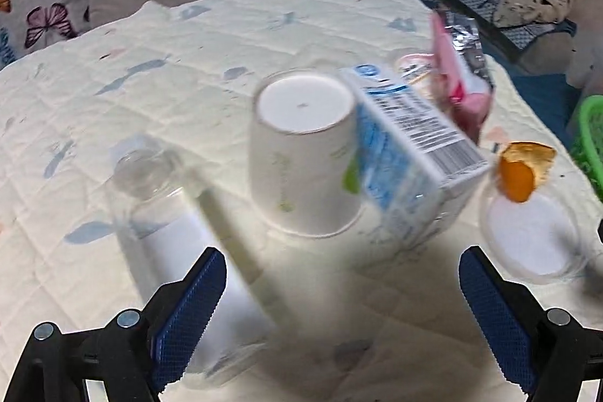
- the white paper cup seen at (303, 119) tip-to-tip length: 9.9 cm
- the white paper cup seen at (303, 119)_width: 5.7 cm
